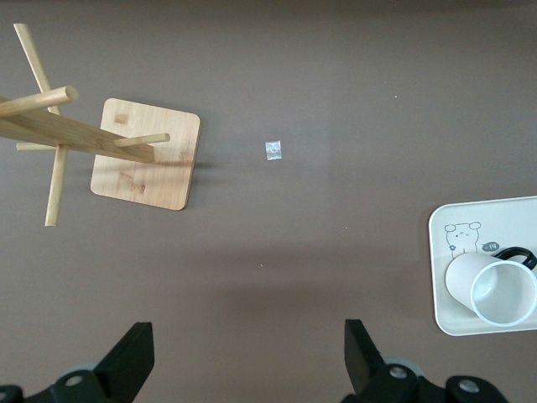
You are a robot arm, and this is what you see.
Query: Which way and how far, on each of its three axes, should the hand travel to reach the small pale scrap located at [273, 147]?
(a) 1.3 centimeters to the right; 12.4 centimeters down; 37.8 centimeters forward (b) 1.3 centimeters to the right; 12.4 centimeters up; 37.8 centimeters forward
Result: (b) 1.3 centimeters to the right; 12.4 centimeters up; 37.8 centimeters forward
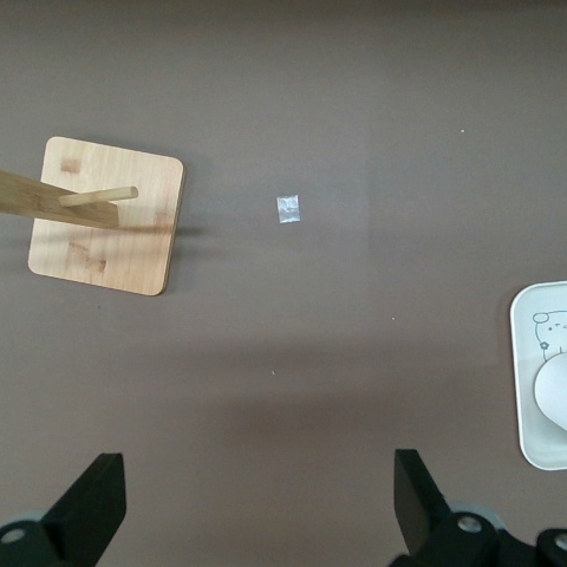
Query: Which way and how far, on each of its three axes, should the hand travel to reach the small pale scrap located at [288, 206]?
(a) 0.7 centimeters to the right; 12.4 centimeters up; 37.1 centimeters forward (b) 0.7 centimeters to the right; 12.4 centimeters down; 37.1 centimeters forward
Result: (a) 0.7 centimeters to the right; 12.4 centimeters up; 37.1 centimeters forward
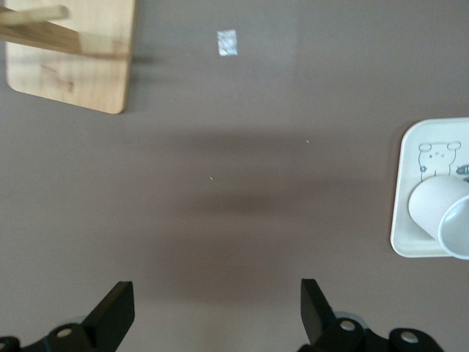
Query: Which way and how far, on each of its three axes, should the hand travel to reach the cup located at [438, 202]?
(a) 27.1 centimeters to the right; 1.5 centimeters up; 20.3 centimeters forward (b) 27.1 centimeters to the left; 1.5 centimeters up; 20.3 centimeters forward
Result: (a) 27.1 centimeters to the right; 1.5 centimeters up; 20.3 centimeters forward
